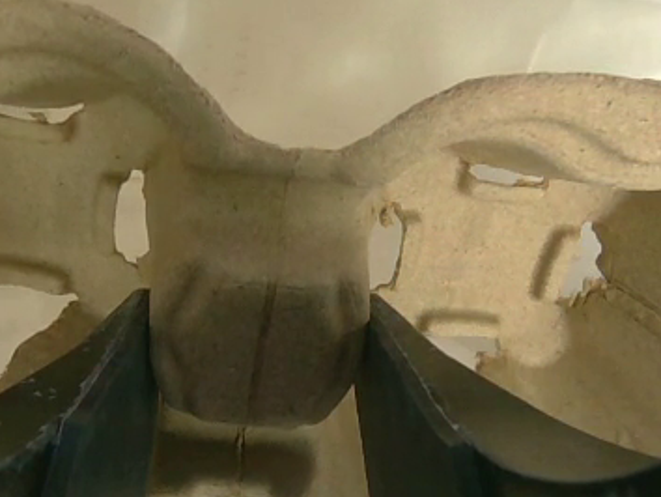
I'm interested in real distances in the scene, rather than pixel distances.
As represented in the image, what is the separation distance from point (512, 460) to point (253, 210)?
59mm

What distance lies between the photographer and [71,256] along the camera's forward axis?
0.157m

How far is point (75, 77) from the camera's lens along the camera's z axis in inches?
4.07

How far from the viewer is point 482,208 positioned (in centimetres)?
15.8

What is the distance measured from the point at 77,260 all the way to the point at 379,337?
2.97 inches

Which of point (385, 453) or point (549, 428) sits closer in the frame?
point (549, 428)

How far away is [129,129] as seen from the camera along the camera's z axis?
5.47 inches

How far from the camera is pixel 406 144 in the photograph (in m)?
0.112

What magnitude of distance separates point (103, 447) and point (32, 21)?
0.190 ft

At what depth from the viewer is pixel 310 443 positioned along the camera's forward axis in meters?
0.144

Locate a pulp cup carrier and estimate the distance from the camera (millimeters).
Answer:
[258, 221], 115 millimeters

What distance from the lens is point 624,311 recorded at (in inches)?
6.55

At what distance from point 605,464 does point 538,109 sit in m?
0.058

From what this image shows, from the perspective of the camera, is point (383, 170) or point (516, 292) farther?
point (516, 292)

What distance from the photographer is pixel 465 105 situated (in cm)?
11.1

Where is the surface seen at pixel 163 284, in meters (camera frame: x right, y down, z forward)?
(-0.028, 0.006, 0.122)

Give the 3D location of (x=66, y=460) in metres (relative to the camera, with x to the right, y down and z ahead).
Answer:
(-0.027, 0.022, 0.073)

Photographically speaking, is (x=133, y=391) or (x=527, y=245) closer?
(x=133, y=391)
